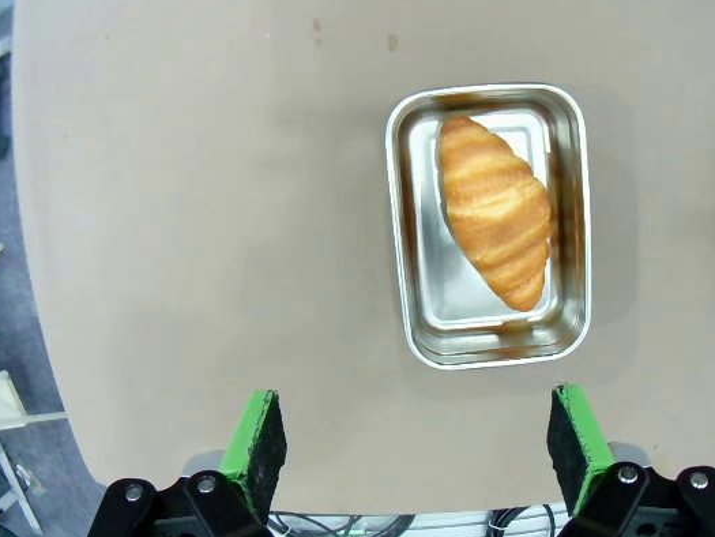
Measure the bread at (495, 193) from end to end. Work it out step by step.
Physical size: about 12.4 cm
Edges: (488, 131), (508, 306)
Size in the image = sqrt((508 - 488)^2 + (306 - 131)^2) = 176 px
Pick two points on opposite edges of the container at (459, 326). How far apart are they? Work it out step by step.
Physical size: about 13.4 cm
Edges: (394, 232), (589, 217)
Size in the image = sqrt((589 - 394)^2 + (232 - 217)^2) = 196 px
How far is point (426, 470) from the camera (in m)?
0.418
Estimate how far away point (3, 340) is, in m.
1.373
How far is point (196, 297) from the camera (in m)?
0.391
